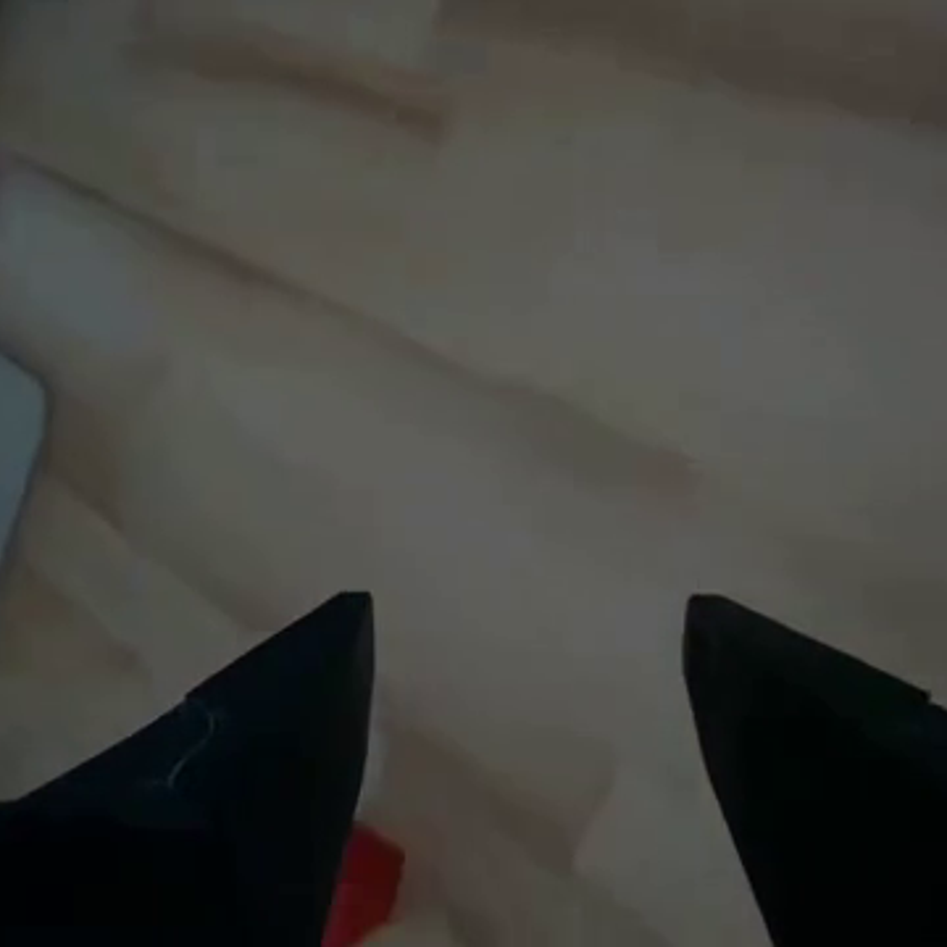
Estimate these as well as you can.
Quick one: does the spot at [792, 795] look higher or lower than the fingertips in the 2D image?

lower

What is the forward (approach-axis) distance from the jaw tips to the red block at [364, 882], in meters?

0.142 meters

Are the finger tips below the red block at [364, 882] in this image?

no

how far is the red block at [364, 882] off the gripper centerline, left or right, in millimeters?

left 45 millimeters

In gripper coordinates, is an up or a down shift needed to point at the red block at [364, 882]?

down

